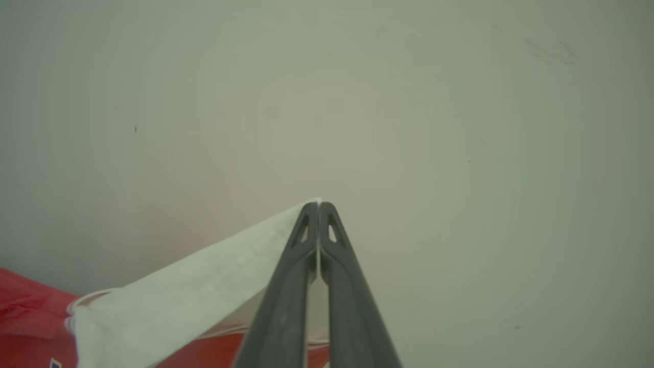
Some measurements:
Tell me the distance from the camera to the surface at (61, 26). Give it in meters.
Answer: 0.317 metres.
Length of the straight line joining the surface at (61, 26) and the surface at (83, 68) in meters?
Answer: 0.069 metres.
between the surface at (204, 32) and the surface at (56, 164) which is further from camera
Answer: The surface at (56, 164).
Would you say the surface at (391, 263) sits under 0.7 metres away from the camera?
Answer: Yes.
Depth estimate for the surface at (459, 244), please. Give it in meters.
Answer: 0.278 metres.
